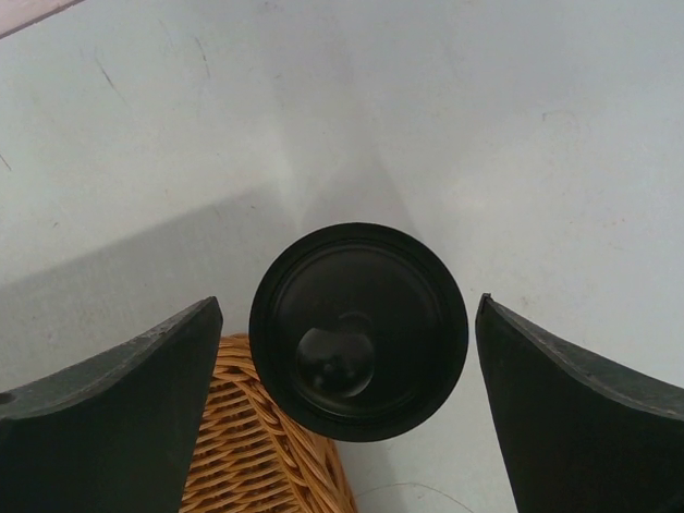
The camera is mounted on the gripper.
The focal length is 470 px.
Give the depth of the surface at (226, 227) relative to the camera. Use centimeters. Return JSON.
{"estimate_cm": 25.0}

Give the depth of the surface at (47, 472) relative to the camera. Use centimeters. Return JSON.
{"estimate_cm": 6.4}

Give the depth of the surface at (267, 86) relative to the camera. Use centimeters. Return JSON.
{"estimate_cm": 24.7}

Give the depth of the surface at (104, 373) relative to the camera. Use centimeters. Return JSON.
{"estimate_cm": 8.8}

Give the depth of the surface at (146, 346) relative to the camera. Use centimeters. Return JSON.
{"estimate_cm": 10.2}

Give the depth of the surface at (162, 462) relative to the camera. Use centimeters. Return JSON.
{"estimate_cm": 10.3}

